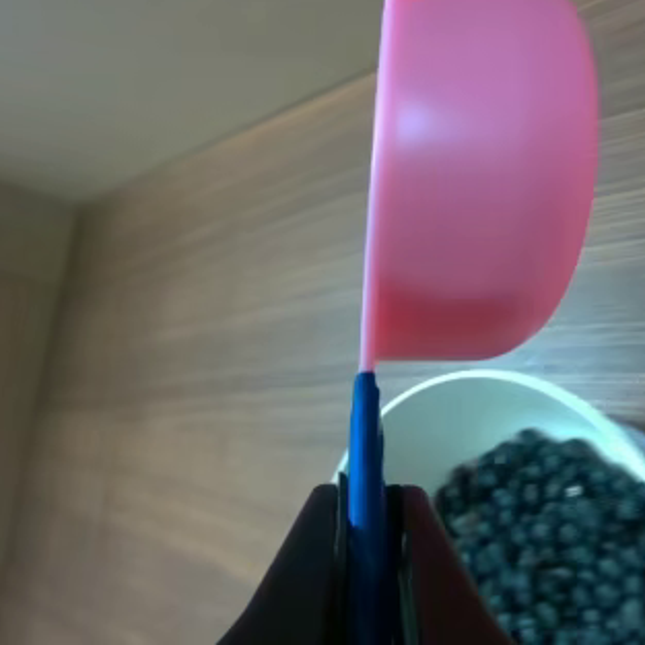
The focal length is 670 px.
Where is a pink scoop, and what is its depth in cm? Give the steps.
Position in the image: (487, 106)
Edges: (374, 158), (594, 173)
Size in the image = sqrt((594 - 374)**2 + (173 - 158)**2) = 221 px
Actual size ~ 3.2 cm
Distance from the camera = focal length * actual size / size in the image = 670 * 3.2 / 221 = 9.7 cm
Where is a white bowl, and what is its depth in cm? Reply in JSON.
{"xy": [464, 411], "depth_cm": 27.8}
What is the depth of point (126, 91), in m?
0.58
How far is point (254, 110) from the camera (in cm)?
59.8
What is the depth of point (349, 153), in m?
0.51
